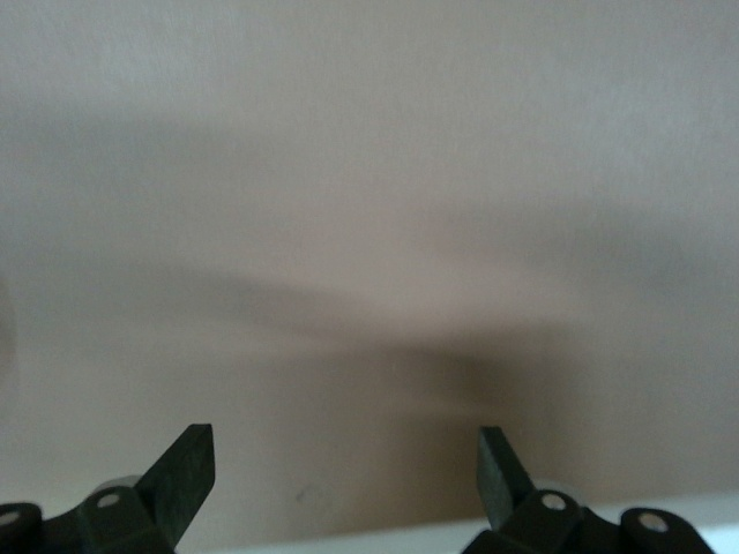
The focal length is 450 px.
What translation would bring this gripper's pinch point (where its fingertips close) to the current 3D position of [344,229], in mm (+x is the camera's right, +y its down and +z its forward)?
(-6, -92, 92)

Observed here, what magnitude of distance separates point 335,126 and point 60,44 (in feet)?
0.483

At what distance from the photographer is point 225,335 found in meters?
0.280

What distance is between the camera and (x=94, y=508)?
0.101m

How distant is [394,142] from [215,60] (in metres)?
0.102

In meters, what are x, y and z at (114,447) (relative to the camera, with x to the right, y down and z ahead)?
(-0.181, 0.116, 0.310)

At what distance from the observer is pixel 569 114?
0.764ft

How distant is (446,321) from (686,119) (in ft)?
0.546

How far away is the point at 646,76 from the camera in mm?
226

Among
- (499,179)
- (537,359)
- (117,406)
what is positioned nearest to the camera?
(499,179)

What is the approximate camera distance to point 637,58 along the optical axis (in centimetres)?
22.3

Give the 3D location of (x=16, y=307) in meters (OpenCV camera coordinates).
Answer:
(-0.223, 0.016, 0.278)

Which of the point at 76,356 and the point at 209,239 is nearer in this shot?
the point at 209,239

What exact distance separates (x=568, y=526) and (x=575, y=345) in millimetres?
198

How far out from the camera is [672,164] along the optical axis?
239mm

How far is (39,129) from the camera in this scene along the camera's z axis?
0.243 m

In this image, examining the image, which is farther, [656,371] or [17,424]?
[17,424]

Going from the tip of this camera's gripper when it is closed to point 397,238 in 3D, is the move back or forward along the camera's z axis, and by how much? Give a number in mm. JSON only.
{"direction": "forward", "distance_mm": 92}

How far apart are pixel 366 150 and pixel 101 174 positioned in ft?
0.493

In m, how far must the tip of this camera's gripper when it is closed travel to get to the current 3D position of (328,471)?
0.164

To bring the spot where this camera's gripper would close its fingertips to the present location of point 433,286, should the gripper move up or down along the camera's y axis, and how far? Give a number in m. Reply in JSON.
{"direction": "up", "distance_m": 0.059}

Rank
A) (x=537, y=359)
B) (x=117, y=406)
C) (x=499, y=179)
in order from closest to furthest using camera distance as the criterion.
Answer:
(x=499, y=179), (x=537, y=359), (x=117, y=406)

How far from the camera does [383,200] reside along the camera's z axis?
0.820ft

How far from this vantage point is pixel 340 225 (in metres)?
0.255

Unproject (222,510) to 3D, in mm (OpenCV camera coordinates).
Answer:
(-111, 168, 325)

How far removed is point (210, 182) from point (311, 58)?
0.284 ft

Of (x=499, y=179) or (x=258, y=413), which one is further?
(x=258, y=413)
